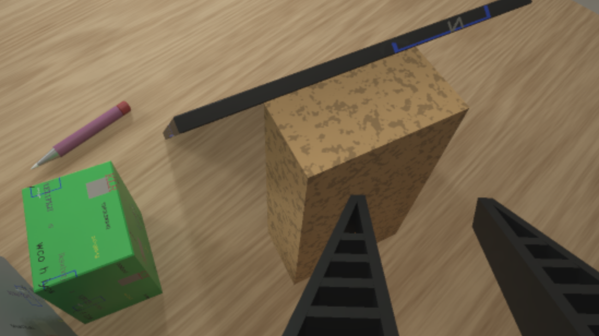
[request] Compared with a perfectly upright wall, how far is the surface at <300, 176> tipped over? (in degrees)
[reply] About 1 degree.
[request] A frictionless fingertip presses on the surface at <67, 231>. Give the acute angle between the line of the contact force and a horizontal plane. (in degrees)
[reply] About 90 degrees.
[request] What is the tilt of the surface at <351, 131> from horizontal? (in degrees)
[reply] About 0 degrees.
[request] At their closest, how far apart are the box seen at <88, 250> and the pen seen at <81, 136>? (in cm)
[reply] About 7 cm.
